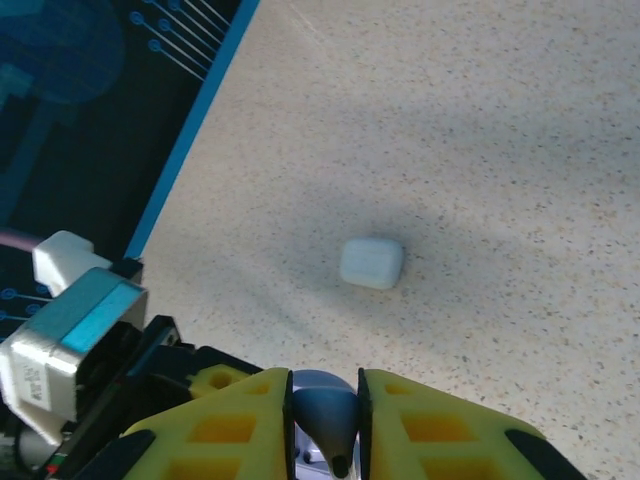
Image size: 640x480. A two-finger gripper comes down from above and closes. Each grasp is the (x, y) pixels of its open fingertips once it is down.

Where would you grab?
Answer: [[366, 299], [382, 230]]

